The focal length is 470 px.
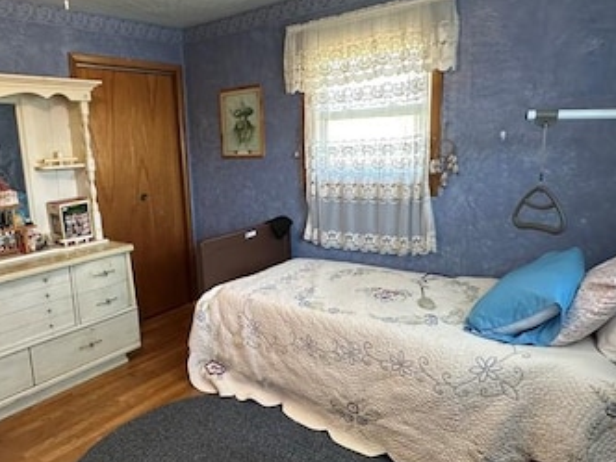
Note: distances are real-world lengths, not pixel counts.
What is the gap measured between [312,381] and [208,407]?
633 millimetres

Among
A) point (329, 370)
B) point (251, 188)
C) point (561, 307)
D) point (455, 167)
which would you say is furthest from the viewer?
point (251, 188)

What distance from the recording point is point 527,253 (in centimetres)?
271

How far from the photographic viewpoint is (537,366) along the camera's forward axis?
183 cm

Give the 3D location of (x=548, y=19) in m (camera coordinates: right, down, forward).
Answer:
(1.15, -1.03, 2.48)

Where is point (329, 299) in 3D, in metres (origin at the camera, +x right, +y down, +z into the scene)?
(0.09, 0.36, 2.51)

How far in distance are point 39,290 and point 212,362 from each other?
1.08 m

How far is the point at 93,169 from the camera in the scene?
3089 mm

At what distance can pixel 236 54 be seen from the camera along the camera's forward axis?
3.51m

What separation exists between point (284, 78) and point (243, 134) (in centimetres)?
55

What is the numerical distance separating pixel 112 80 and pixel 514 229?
284 centimetres

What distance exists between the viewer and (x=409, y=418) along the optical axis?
2086 mm

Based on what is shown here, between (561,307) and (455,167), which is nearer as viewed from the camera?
(561,307)

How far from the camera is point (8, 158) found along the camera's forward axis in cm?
276

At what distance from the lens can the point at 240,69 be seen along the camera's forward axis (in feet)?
11.5

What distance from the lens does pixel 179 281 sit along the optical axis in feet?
13.3

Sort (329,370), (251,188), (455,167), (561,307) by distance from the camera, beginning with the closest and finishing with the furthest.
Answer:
(561,307), (329,370), (455,167), (251,188)

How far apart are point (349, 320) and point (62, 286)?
1.68 metres

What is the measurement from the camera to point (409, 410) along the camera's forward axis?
2082mm

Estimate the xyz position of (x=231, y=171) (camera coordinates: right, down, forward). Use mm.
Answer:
(-640, -475, 3745)

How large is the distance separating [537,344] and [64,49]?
3200 mm

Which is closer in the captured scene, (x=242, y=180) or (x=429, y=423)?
(x=429, y=423)
